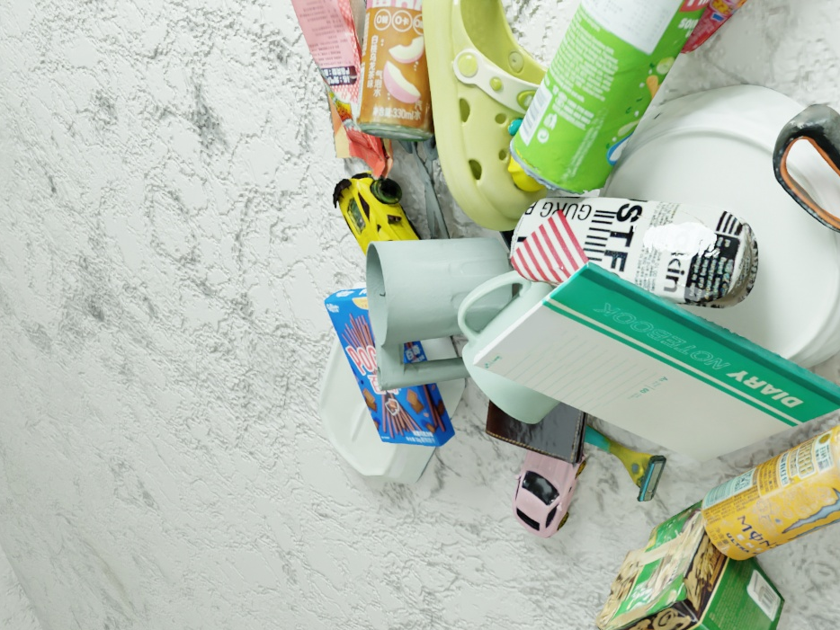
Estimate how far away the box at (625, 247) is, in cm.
54.2
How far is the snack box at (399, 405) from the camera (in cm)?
77.1
